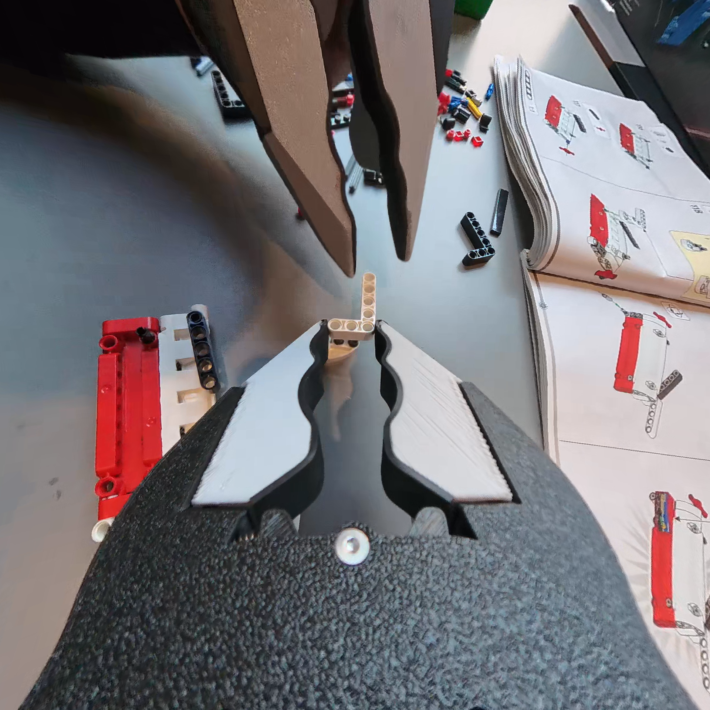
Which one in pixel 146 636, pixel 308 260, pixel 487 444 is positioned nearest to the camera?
pixel 146 636

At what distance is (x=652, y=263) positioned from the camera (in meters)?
0.209

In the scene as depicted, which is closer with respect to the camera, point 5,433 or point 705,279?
point 5,433

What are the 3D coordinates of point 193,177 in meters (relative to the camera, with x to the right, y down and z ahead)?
(-0.105, -0.115, 0.193)

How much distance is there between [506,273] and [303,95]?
173mm

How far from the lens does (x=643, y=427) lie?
186 millimetres

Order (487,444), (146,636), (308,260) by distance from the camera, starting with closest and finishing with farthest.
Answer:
(146,636), (487,444), (308,260)

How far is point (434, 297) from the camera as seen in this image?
197 millimetres

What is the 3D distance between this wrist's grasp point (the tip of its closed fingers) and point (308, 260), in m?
0.065

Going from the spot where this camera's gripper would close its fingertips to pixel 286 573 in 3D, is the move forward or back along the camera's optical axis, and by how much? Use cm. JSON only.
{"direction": "back", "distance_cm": 10.5}

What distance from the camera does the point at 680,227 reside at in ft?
0.764

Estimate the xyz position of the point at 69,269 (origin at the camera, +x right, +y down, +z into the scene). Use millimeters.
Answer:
(-151, -45, 158)

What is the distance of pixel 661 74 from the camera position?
0.363 m

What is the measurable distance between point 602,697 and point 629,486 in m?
0.190

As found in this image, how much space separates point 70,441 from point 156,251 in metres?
0.106

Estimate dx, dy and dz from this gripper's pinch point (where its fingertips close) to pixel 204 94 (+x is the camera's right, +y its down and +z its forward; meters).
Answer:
(-0.111, -0.179, 0.067)

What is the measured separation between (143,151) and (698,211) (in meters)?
0.427

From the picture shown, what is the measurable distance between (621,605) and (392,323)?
0.493ft

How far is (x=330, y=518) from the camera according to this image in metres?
0.141

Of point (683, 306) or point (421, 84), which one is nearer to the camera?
point (421, 84)

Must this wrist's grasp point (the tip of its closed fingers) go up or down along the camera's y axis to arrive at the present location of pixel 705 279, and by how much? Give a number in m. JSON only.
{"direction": "up", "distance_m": 0.039}

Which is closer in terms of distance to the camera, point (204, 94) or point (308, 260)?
point (308, 260)

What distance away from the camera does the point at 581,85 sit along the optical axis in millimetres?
327

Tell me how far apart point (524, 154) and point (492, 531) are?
283mm

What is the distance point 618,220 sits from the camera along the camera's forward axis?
0.223 meters

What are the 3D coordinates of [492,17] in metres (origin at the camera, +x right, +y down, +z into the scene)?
(0.161, -0.396, 0.349)

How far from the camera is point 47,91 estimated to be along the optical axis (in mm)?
194
